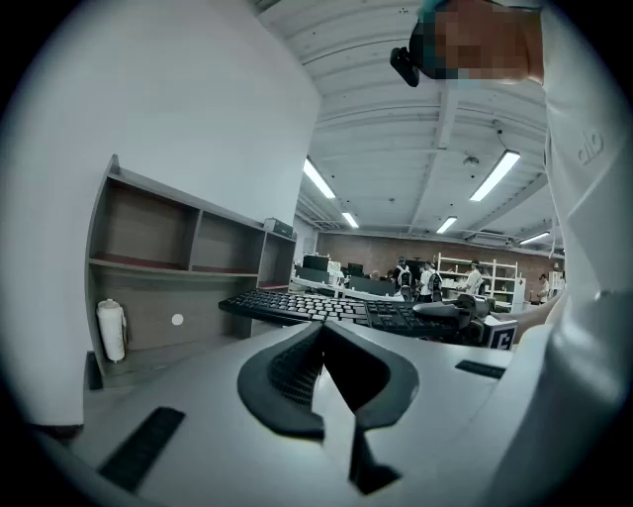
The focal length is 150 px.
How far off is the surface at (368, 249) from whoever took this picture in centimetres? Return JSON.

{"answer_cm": 423}

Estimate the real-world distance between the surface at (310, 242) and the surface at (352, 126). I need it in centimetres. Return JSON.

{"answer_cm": 346}

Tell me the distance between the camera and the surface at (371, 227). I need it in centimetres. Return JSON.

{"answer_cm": 430}

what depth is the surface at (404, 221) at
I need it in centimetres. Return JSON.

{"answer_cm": 373}

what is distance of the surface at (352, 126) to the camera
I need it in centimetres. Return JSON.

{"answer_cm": 153}

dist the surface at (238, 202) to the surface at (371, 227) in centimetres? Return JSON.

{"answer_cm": 429}

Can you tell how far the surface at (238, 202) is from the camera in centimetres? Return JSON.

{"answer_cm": 49}

